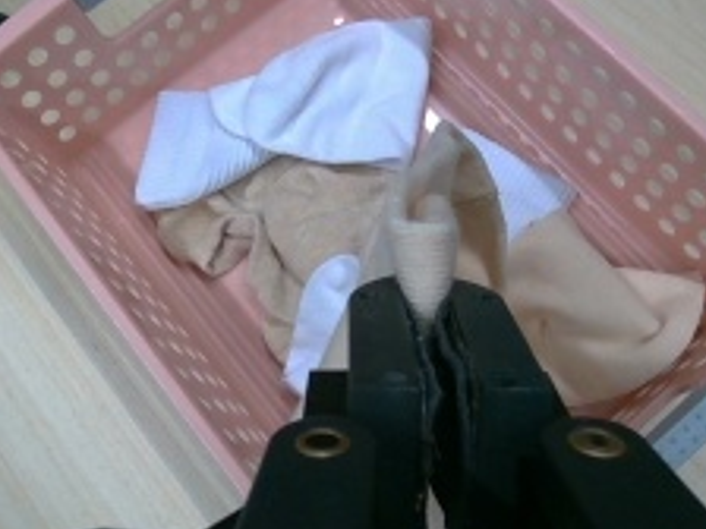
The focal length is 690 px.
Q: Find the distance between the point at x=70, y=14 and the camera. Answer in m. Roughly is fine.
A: approx. 0.29 metres
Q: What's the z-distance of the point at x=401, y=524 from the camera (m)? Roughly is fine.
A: approx. 0.08 metres
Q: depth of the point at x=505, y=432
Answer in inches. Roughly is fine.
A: approx. 3 inches
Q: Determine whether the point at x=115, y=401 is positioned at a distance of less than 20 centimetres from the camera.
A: no
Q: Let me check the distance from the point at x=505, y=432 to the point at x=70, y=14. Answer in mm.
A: approx. 286 millimetres
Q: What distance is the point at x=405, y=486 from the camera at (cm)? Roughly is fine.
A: approx. 8 centimetres
